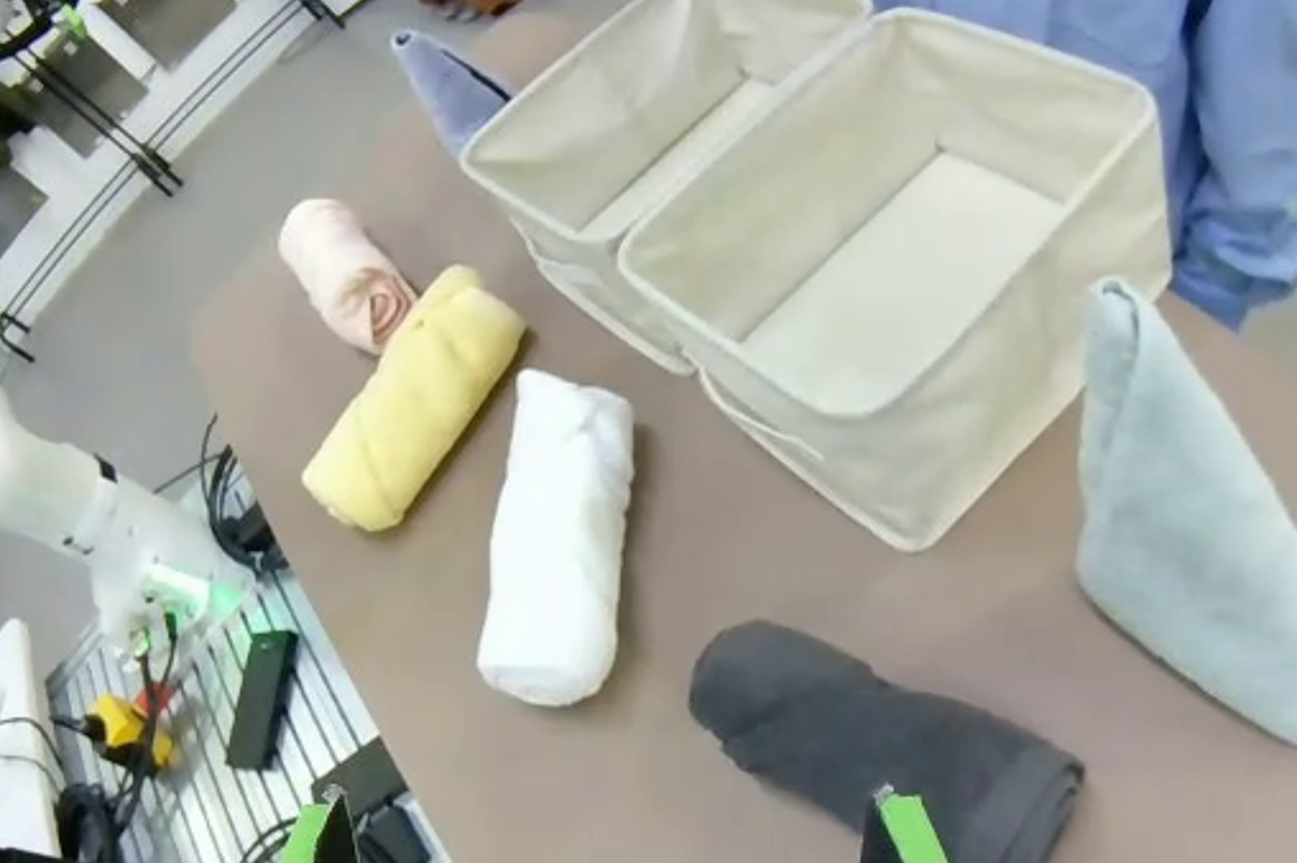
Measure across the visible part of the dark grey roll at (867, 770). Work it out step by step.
True span ≈ 7.3 cm
Edge pixels: (839, 820), (913, 689)
Apparent span = √((913 - 839)² + (820 - 689)²) = 150 px
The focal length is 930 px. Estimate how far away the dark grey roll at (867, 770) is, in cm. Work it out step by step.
Distance = focal length · true span / apparent span = 930 · 7.3 / 150 = 45.3 cm
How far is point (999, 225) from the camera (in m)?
0.576
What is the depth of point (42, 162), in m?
3.450
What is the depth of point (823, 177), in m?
0.586
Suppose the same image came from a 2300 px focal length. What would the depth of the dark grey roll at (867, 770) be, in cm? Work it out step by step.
Distance = focal length · true span / apparent span = 2300 · 7.3 / 150 = 111.9 cm
